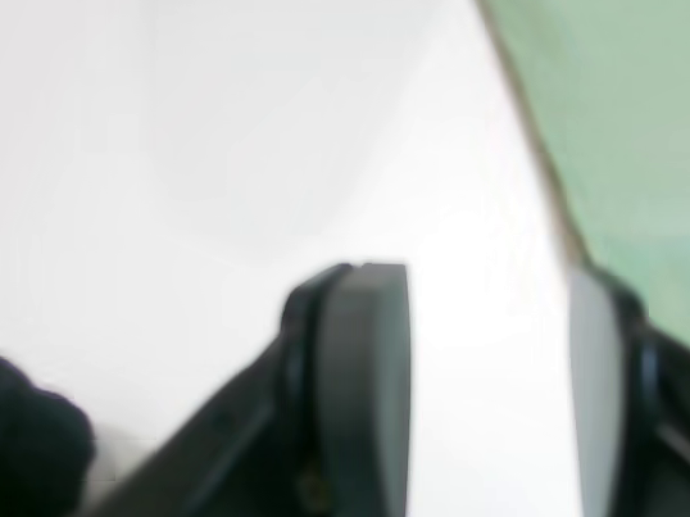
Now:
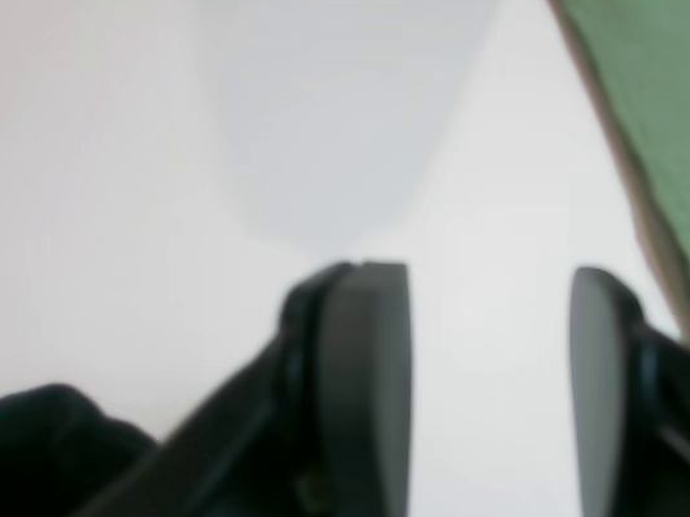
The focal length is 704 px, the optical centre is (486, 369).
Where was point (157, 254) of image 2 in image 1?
[88, 255]
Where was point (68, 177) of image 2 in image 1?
[4, 180]
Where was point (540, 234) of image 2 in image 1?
[460, 242]
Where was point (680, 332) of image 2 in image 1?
hidden
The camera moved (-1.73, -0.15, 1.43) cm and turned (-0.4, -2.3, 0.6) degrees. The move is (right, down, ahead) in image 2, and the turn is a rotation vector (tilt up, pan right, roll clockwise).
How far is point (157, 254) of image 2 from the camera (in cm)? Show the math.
In image 1: (88, 255)
Lens distortion: small
With the camera's turn undone = (88, 255) rotated by (0.4, 2.3, -0.6) degrees = (123, 256)
Shift in x = 123 - 157 = -34 px
Pixels from centre = 123 - 486 = -363 px
Depth = (focal length * move right - pixels from centre * move ahead) / shift = (704 * (-1.73) - (-363) * 1.43) / (-34) = (-1217.92 - (-519.09)) / (-34) = -698.83 / (-34) = 20.6 cm
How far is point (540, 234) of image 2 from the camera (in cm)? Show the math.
In image 1: (460, 242)
Lens distortion: small
With the camera's turn undone = (460, 242) rotated by (0.4, 2.3, -0.6) degrees = (487, 237)
Shift in x = 487 - 540 = -53 px
Pixels from centre = 487 - 486 = 1 px
Depth = (focal length * move right - pixels from centre * move ahead) / shift = (704 * (-1.73) - 1 * 1.43) / (-53) = (-1217.92 - 1.43) / (-53) = -1219.35 / (-53) = 23.0 cm
